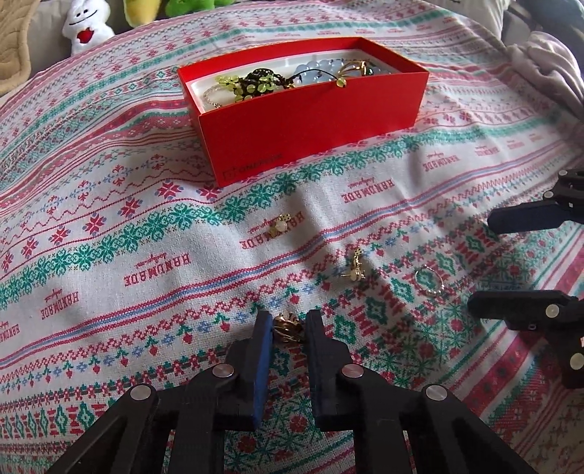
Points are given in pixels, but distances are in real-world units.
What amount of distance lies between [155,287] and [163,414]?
0.081m

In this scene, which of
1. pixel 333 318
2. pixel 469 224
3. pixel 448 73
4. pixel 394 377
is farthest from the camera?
pixel 448 73

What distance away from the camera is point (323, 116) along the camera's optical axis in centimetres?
16.3

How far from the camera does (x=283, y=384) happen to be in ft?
0.342

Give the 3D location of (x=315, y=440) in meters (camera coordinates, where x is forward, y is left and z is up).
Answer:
(0.090, -0.010, -0.081)

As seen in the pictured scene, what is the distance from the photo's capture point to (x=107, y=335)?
112 mm

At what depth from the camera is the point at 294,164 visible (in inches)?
7.11

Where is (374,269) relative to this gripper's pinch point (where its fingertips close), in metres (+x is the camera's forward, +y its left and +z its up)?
(0.007, -0.044, 0.022)

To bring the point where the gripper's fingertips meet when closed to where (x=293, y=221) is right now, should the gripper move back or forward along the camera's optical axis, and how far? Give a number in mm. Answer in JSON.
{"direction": "forward", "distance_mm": 24}

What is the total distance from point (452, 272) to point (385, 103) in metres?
0.132

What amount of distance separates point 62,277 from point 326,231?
0.542 feet

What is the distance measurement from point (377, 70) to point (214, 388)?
0.843 ft

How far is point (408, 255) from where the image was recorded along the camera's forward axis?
0.465 feet

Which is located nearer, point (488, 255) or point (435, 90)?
point (488, 255)

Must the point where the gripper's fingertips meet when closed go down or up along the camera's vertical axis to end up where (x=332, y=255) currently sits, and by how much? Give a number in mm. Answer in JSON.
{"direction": "up", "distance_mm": 29}

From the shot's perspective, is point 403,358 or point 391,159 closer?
point 403,358

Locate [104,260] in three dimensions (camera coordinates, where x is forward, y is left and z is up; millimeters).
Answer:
(131, 111, -9)

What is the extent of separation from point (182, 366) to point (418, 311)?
4.64 inches

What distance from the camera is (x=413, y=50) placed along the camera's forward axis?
12.81 inches

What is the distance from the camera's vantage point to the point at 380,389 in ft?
0.226

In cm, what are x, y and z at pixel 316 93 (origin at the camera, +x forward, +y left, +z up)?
(14.5, -1.5, 9.3)

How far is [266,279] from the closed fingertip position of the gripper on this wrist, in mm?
22

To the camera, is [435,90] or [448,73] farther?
[448,73]

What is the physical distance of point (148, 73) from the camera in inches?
9.42

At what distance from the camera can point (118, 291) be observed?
0.124 meters

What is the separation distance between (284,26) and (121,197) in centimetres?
37.7

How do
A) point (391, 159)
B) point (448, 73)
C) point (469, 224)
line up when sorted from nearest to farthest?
point (469, 224) → point (391, 159) → point (448, 73)
